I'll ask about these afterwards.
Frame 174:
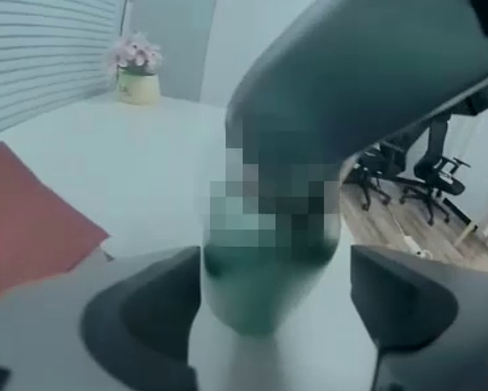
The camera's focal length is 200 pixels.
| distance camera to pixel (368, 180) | 188.3 centimetres |
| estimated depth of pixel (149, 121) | 39.9 centimetres |
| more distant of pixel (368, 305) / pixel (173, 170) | pixel (173, 170) |
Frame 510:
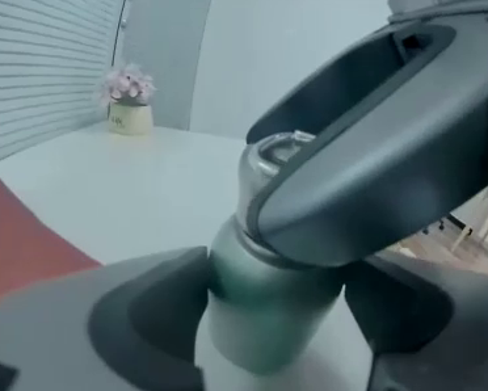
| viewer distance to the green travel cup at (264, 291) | 6.3 centimetres |
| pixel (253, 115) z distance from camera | 171.6 centimetres |
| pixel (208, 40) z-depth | 136.8 centimetres |
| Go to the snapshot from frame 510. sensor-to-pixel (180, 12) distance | 81.1 centimetres |
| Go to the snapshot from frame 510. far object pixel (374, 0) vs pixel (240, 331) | pixel (374, 0) |
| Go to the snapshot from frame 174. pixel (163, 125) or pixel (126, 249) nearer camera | pixel (126, 249) |
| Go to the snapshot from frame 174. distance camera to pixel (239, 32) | 129.8 centimetres |
